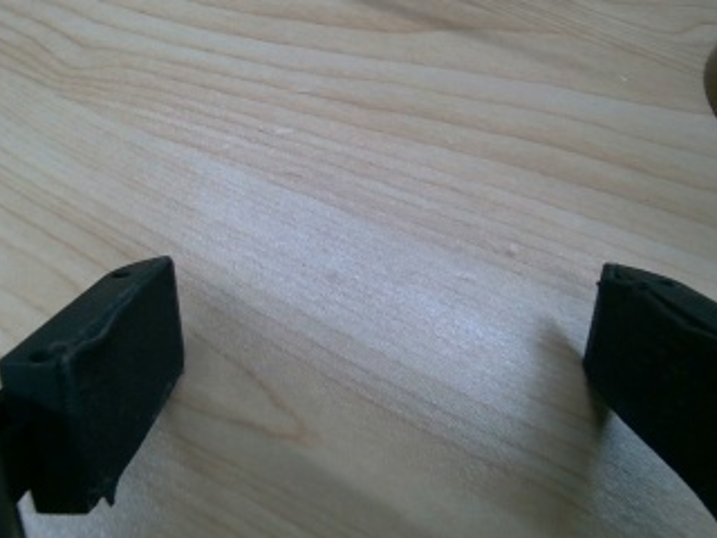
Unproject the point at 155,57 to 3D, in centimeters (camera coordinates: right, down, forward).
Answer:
(-5.9, -6.1, 13.9)

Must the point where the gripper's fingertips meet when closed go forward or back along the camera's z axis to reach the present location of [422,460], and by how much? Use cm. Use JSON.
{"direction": "back", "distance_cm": 1.8}

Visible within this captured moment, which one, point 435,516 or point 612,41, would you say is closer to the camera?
point 435,516

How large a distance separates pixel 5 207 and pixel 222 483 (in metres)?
0.086

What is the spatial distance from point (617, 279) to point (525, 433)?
3.5cm

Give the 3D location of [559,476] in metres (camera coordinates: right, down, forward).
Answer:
(0.038, 0.040, 0.094)

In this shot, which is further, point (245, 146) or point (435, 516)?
point (245, 146)

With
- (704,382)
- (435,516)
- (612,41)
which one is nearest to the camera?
(704,382)

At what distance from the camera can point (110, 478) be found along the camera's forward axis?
66mm

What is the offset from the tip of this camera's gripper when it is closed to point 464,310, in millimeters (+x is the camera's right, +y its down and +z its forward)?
(18, 3, -5)

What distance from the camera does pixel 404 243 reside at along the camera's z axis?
115 mm

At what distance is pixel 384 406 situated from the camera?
0.323 feet

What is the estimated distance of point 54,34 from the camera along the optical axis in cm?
14.2

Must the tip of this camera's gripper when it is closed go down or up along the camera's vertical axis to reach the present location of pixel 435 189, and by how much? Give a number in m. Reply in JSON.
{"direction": "up", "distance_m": 0.026}

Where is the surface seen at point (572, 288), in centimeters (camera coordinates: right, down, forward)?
(4.8, 0.4, 11.1)

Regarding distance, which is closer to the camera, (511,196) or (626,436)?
(626,436)

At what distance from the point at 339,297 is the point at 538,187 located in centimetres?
5.7

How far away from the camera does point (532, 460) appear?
0.095m

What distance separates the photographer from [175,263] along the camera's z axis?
0.111m

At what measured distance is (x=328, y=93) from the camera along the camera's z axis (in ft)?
0.440

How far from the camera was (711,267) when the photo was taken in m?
0.114

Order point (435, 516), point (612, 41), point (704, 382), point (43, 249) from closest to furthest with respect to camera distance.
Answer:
point (704, 382), point (435, 516), point (43, 249), point (612, 41)

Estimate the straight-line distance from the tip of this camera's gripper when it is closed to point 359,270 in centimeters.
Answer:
0.8

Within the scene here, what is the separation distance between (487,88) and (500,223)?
43mm

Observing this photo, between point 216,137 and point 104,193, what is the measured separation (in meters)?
0.031

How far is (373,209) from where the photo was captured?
11.8 centimetres

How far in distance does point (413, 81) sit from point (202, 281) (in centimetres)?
8.0
